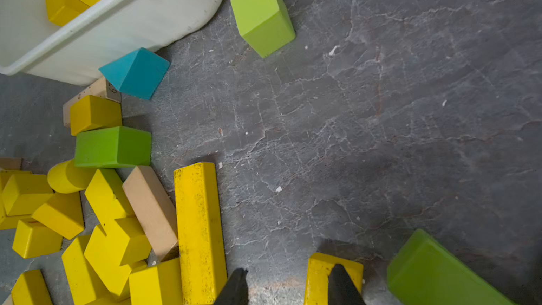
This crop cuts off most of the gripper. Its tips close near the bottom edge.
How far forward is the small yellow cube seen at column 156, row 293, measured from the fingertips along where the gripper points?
The forward distance from the fingertips along the approach axis to the small yellow cube seen at column 156, row 293 is 0.039 metres.

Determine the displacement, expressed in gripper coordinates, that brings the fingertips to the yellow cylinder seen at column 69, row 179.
The TCP reaches the yellow cylinder seen at column 69, row 179 after a tool-frame translation of 0.202 metres to the left, 0.031 metres down and 0.121 metres forward.

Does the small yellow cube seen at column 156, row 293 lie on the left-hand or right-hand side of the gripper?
In this image, the small yellow cube seen at column 156, row 293 sits on the gripper's left.

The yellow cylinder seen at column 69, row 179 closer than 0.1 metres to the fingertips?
No.

